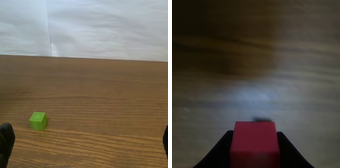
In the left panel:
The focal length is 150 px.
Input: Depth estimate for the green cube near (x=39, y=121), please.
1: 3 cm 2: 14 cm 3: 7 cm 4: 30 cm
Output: 4
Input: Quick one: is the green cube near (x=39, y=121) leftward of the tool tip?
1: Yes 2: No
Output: 1
